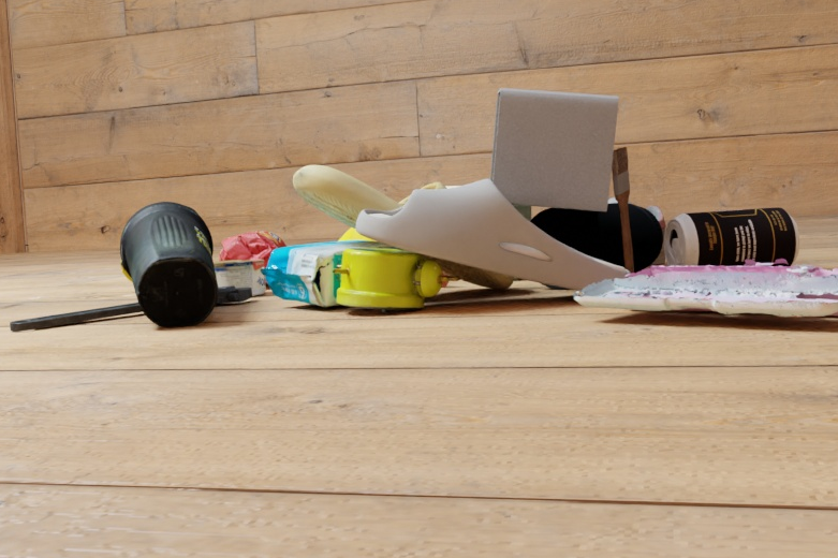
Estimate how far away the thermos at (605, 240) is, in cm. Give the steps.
Opposite edges: (531, 221), (663, 242)
Actual size parallel to the image plane ≈ 15.0 cm
Size in pixels = √((663 - 531)² + (242 - 221)²) = 134 px
Focal length ≈ 980 px
Depth = focal length × actual size / size in pixels = 980 × 15.0 / 134 = 109.7 cm
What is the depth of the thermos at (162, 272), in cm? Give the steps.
Opposite edges: (169, 201), (169, 327)
Actual size parallel to the image plane ≈ 12.4 cm
Size in pixels = 327 - 201 = 126 px
Depth = focal length × actual size / size in pixels = 980 × 12.4 / 126 = 96.4 cm
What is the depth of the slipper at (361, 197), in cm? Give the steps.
Opposite edges: (294, 172), (512, 279)
Actual size parallel to the image plane ≈ 25.0 cm
Size in pixels = √((512 - 294)² + (279 - 172)²) = 243 px
Depth = focal length × actual size / size in pixels = 980 × 25.0 / 243 = 100.8 cm
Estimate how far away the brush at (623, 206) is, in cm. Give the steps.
Opposite edges: (618, 147), (626, 269)
Actual size parallel to the image plane ≈ 12.8 cm
Size in pixels = √((626 - 618)² + (269 - 147)²) = 122 px
Depth = focal length × actual size / size in pixels = 980 × 12.8 / 122 = 102.8 cm
